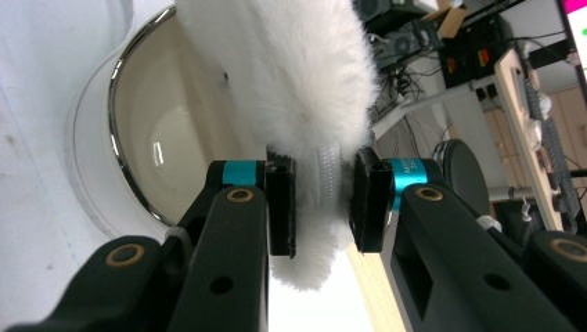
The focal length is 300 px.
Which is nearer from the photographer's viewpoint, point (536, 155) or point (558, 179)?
point (536, 155)

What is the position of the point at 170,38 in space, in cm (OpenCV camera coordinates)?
(-5.9, -6.2, 14.5)

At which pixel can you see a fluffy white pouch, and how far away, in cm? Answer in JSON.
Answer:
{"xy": [298, 76], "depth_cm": 9.7}

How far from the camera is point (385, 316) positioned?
348mm

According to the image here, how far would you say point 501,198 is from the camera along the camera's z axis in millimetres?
1502

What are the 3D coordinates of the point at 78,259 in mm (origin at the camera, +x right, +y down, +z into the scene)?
(-117, 51, 163)

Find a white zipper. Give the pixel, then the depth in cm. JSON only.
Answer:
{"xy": [324, 181], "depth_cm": 9.9}

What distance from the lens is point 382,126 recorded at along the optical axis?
1.53m

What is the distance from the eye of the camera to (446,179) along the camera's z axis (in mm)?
814

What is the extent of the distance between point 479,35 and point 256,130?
258.5 centimetres

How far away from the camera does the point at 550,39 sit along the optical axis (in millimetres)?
1199

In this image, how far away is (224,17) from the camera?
107 mm

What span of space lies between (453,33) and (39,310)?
8.510 feet

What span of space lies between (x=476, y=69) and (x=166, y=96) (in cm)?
249.0

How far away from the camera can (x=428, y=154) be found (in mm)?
1901

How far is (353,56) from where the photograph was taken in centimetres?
10.0

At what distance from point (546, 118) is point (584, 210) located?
409 millimetres

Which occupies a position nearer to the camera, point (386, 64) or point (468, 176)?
point (468, 176)

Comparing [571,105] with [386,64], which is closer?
[386,64]
